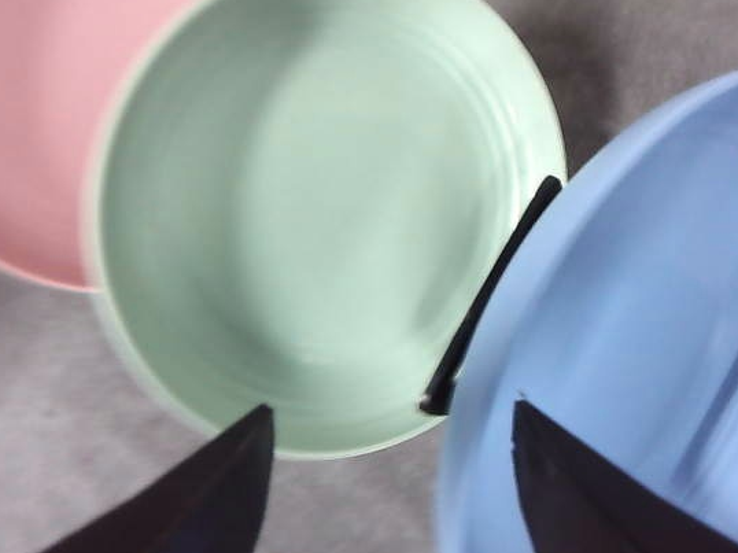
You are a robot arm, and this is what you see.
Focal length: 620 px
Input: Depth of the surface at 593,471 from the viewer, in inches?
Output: approximately 3.6 inches
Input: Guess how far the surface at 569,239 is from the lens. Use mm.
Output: approximately 130 millimeters
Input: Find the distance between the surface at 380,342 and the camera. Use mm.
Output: approximately 285 millimeters
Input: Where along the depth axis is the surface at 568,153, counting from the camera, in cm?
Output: approximately 31.1 centimeters
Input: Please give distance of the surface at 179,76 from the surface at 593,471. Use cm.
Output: approximately 19.0 centimeters
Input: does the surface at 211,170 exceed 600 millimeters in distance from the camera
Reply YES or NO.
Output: NO
